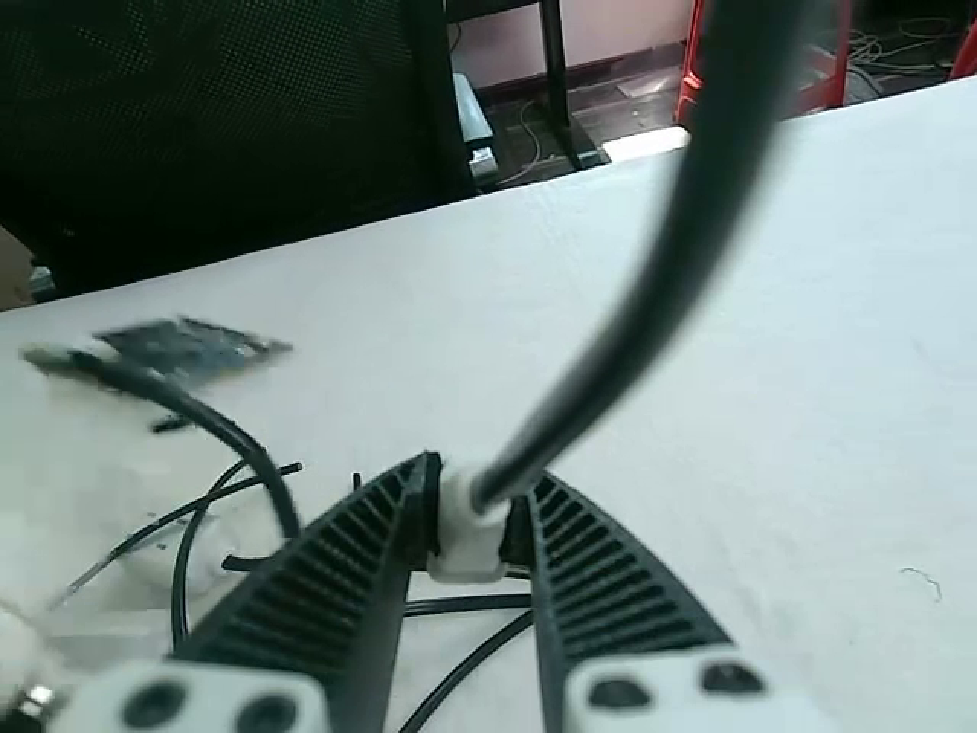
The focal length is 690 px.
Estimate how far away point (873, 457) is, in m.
0.28
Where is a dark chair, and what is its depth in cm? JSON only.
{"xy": [229, 109], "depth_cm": 57.0}
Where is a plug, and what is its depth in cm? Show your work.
Position in the image: (458, 527)
Opposite edges: (437, 525), (504, 535)
Size in the image = √((504 - 437)² + (535 - 525)²) = 68 px
Real size ≈ 1.2 cm
Depth = focal length · real size / size in the image = 690 · 1.2 / 68 = 12.2 cm
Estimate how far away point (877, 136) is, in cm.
44.9
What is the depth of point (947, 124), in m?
0.45
